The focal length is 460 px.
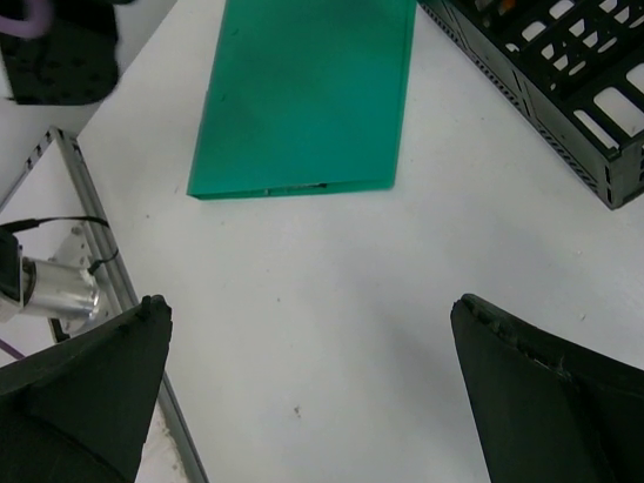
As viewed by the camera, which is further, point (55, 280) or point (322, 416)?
point (55, 280)

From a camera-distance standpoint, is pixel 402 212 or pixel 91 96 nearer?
pixel 91 96

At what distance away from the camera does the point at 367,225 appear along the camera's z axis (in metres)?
0.392

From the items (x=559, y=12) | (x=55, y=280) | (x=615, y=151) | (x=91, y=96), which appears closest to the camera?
(x=615, y=151)

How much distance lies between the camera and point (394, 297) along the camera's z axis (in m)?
0.363

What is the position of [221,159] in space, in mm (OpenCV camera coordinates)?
(-107, -87, 488)

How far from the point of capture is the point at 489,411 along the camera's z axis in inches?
4.69

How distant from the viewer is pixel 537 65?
0.339m

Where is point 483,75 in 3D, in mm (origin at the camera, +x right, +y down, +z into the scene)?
(129, -132, 366)

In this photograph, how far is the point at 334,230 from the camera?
1.339 ft

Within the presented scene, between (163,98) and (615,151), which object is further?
(163,98)

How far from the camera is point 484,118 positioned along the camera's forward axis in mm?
357

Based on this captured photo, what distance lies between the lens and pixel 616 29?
314 mm

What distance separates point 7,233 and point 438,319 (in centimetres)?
44.7

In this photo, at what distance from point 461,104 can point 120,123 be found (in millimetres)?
484

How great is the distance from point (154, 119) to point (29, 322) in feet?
1.097

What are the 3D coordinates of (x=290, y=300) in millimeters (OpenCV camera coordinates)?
(-28, 53, 417)

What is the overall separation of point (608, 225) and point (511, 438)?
9.54 inches

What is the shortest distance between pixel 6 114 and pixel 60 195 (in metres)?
0.181

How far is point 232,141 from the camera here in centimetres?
48.7

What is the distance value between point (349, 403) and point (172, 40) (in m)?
0.534

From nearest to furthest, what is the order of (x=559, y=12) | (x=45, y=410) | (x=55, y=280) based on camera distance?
(x=45, y=410)
(x=559, y=12)
(x=55, y=280)

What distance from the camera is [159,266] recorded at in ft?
1.729
